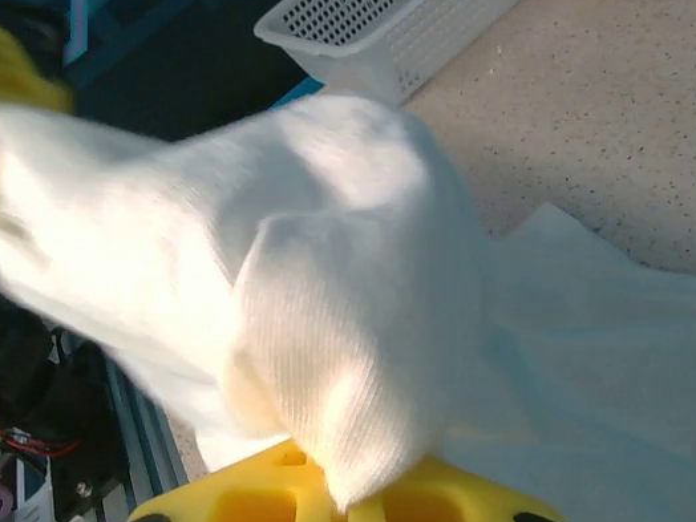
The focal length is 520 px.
Which of the speckled table located at x=648, y=101 and the inside-out t-shirt located at x=303, y=287 is at the front, depth-wise? -> The inside-out t-shirt is closer.
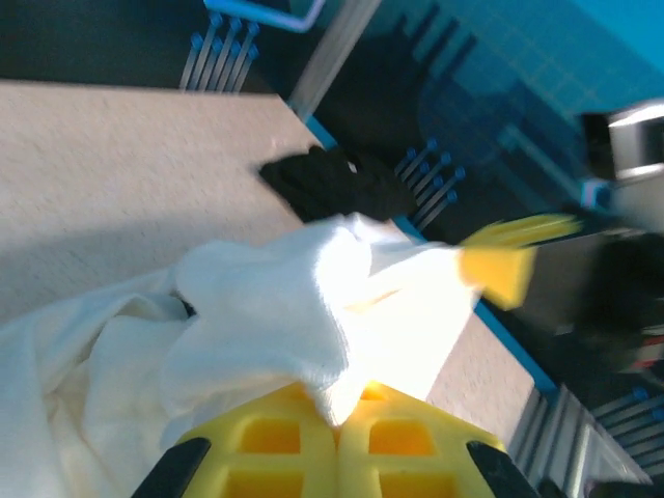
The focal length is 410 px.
Which of pixel x=595, y=474 and pixel x=53, y=134 is at the front, depth-wise? -> Pixel x=53, y=134 is closer.
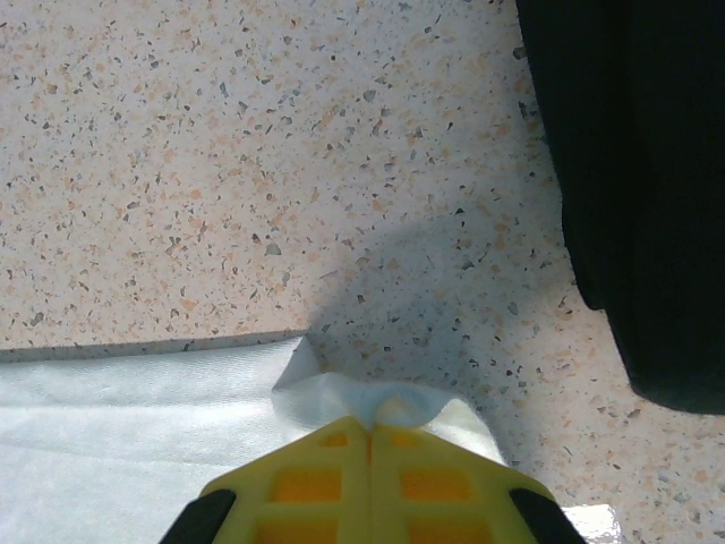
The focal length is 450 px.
Which of pixel x=124, y=525 and pixel x=616, y=484 is at the front, depth-wise? -> Pixel x=616, y=484 is closer.
